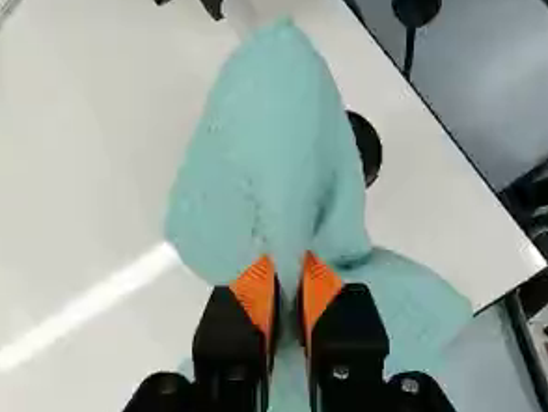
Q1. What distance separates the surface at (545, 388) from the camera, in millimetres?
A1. 982 mm

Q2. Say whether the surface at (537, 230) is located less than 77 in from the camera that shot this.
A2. Yes

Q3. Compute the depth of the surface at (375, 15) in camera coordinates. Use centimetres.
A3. 119 cm

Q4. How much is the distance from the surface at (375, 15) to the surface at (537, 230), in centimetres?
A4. 68 cm

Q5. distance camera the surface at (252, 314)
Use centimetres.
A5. 15 cm

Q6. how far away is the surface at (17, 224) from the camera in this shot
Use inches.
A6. 18 in

